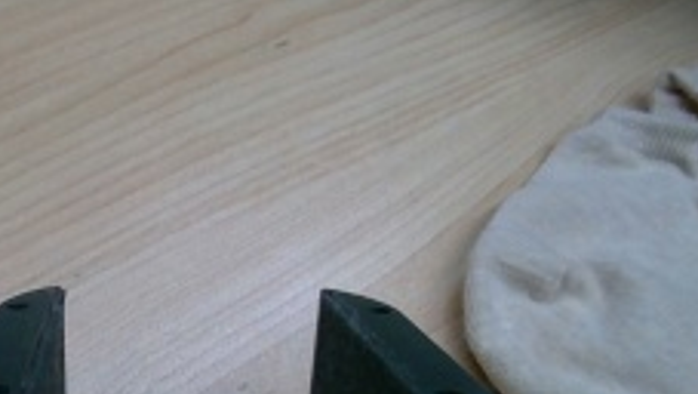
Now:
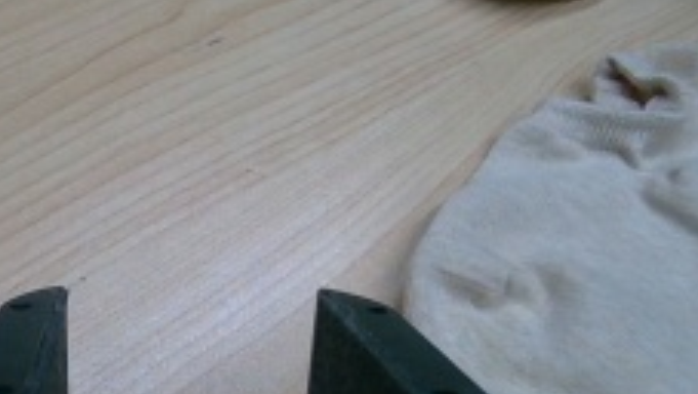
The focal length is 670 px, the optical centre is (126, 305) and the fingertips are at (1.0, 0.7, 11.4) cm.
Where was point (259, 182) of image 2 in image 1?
[325, 175]
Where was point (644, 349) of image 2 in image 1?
out of view
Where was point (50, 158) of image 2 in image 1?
[126, 144]
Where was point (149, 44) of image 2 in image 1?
[218, 44]
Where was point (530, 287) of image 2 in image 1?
[586, 283]
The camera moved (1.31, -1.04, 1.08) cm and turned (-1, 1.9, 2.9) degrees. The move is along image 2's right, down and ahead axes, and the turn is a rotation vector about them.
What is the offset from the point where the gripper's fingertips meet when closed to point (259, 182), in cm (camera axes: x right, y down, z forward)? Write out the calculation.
In image 1: (325, 175)
Lens distortion: small
Without the rotation = (325, 175) rotated by (1, -1.9, -2.9) degrees = (295, 155)
Disparity in x = 295 − 259 = 36 px
Pixels from centre = 295 − 126 = 169 px
Depth = (focal length × move right − pixels from centre × move ahead) ÷ disparity = (670 × 1.31 − 169 × 1.08) ÷ 36 = (877.7 − 182.52) ÷ 36 = 695.18 ÷ 36 = 19.3 cm
Right of the camera = (x − centre x) × depth ÷ focal length = (259 − 126) × 19.3 ÷ 670 = 3.8 cm
Down from the camera = (y − centre y) × depth ÷ focal length = (182 − 305) × 19.3 ÷ 670 = -3.5 cm
From the fingertips = (right, down, depth) − fingertips = (3.8, -3.5, 19.3) − (1.0, 0.7, 11.4) = (2.8, -4.2, 7.9) cm
Between the fingers? no
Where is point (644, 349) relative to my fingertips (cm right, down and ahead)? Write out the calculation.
In image 1: out of view, so can't triangulate
Estimated depth ≈ 15.9 cm
Right of the camera = (x − centre x) × depth ÷ focal length = (644 − 126) × 15.9 ÷ 670 = 12.3 cm
Down from the camera = (y − centre y) × depth ÷ focal length = (349 − 305) × 15.9 ÷ 670 = 1.0 cm
From the fingertips = (right, down, depth) − fingertips = (12.3, 1.0, 15.9) − (1.0, 0.7, 11.4) = (11.3, 0.3, 4.5) cm
Between the fingers? no
